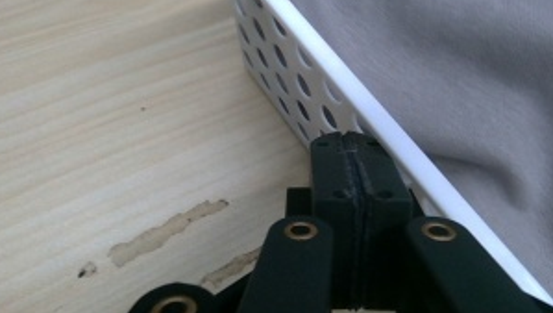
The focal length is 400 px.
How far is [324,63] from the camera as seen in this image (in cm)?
9.4

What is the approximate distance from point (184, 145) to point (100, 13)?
9.1 centimetres

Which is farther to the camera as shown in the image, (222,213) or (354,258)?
(222,213)

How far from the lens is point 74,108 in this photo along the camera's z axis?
0.580ft

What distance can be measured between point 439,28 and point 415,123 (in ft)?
0.134

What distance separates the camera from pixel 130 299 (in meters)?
0.140

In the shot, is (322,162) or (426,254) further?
(322,162)

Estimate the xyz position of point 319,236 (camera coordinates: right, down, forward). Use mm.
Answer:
(7, 13, 68)

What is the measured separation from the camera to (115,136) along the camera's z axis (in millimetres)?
170

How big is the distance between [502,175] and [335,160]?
0.319 feet

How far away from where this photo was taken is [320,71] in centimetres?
9.6

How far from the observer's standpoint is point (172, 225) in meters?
0.152

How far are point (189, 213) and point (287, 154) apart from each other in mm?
45

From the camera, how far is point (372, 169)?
82 millimetres

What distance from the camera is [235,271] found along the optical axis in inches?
5.67

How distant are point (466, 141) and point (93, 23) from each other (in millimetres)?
182

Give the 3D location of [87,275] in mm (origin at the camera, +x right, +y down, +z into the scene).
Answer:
(-64, 40, 144)

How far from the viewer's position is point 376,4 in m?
0.162

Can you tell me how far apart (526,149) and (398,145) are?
9.6 cm

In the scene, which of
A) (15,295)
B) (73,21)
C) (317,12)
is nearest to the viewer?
(15,295)

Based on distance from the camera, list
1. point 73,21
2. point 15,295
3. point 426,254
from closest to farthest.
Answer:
point 426,254 → point 15,295 → point 73,21

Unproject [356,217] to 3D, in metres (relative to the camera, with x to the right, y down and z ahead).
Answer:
(0.015, 0.011, 0.075)
